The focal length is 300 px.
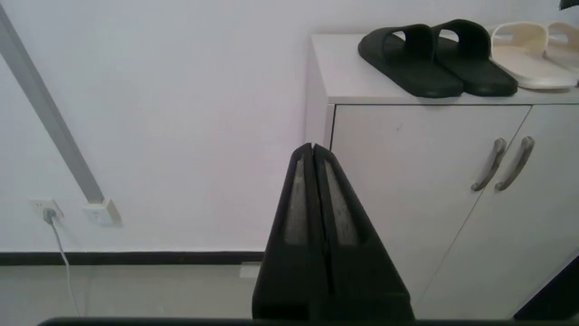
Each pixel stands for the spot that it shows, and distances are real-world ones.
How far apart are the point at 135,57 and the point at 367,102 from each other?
37.3cm

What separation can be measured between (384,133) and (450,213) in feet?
0.565

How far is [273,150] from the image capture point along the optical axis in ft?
1.841

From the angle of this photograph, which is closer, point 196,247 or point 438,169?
point 438,169

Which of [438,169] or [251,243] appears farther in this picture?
[251,243]

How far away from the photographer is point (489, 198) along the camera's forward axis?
1.183ft

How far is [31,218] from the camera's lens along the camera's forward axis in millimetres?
656

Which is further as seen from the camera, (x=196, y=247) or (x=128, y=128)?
(x=196, y=247)

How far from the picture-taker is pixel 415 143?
0.298 m

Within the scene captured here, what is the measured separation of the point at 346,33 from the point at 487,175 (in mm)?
277

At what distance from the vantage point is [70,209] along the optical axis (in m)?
0.641

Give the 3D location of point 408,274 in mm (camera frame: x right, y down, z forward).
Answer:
(196, 177, 475)

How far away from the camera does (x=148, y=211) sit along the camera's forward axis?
25.63 inches

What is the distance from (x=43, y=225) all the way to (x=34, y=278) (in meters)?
0.170

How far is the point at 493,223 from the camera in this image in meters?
0.393

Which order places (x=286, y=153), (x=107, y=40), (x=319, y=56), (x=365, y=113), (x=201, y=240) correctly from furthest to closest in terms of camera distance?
(x=201, y=240), (x=286, y=153), (x=107, y=40), (x=319, y=56), (x=365, y=113)

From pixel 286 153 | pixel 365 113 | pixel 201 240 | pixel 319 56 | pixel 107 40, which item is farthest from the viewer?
pixel 201 240

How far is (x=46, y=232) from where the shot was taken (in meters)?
0.685

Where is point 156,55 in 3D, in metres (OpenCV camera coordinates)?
(-0.201, -0.169, 0.449)

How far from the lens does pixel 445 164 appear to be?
0.320m

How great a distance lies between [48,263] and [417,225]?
879 millimetres

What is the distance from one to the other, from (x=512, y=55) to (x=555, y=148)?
0.374ft

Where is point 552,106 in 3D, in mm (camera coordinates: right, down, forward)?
(257, -58, 281)
